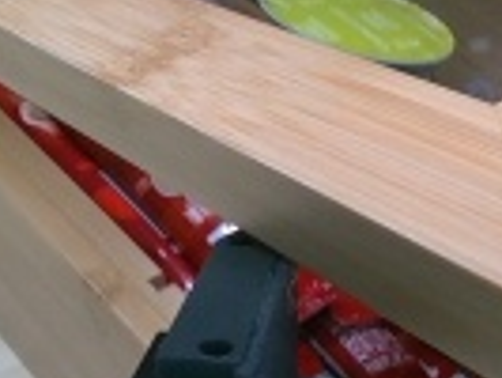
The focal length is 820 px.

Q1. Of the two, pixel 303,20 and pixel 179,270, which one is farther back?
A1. Pixel 303,20.

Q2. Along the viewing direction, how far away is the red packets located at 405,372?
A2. 0.179 metres.

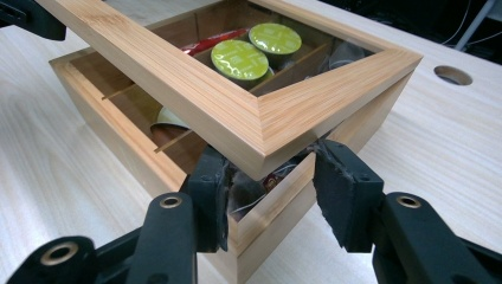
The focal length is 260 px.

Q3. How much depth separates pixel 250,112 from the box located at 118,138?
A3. 0.088 metres.

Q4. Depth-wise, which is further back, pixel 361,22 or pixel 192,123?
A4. Pixel 361,22.

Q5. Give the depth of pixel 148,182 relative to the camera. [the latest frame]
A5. 0.186 metres.

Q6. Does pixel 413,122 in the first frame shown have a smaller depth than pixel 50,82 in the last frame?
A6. Yep.

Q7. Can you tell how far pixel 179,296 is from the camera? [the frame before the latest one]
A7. 0.143 metres.

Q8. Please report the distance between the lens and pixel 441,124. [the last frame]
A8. 0.294 metres.

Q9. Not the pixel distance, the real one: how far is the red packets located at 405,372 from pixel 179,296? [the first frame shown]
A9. 0.063 metres.

